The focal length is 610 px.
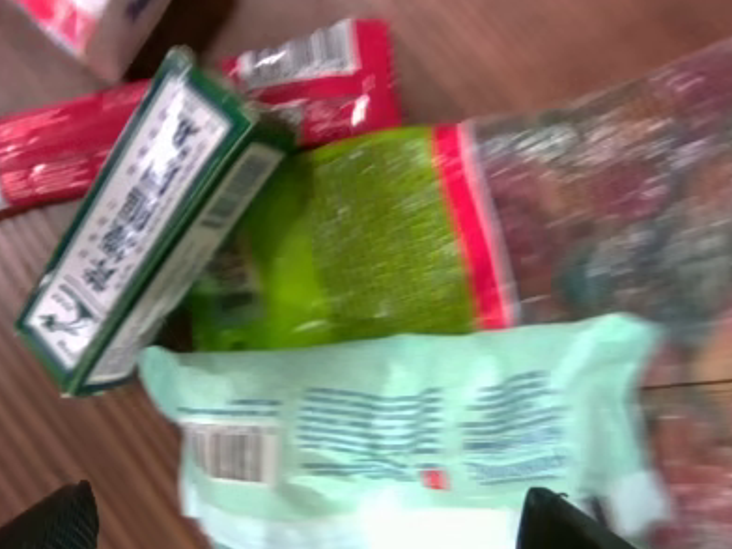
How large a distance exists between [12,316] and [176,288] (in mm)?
73

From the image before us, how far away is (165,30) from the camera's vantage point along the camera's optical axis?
0.183 m

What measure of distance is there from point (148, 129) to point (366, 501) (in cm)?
10.5

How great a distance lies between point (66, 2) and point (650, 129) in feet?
0.499

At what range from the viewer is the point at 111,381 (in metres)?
0.171

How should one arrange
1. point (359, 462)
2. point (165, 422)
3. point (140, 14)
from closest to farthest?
point (359, 462) < point (140, 14) < point (165, 422)

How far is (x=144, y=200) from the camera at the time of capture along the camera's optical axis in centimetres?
15.2

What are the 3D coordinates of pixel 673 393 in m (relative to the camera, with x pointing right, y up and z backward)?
(0.071, -0.028, -0.147)

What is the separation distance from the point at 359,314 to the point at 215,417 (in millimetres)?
47

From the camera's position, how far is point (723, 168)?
0.147 m

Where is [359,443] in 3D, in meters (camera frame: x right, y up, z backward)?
(-0.002, -0.041, -0.145)

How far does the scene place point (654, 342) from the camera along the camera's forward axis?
0.147 metres

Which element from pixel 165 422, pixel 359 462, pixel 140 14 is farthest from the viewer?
pixel 165 422

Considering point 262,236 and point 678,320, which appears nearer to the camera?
point 678,320

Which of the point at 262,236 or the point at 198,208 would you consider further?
the point at 262,236

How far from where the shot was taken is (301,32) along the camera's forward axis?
0.179 metres

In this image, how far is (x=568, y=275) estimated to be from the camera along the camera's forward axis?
0.155 metres

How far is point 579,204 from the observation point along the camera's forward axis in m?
0.156

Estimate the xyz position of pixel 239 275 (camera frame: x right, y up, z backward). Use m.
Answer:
(-0.036, 0.000, -0.172)

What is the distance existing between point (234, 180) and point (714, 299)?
0.116m

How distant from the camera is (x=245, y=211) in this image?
0.530 feet

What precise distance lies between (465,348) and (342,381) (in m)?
0.031
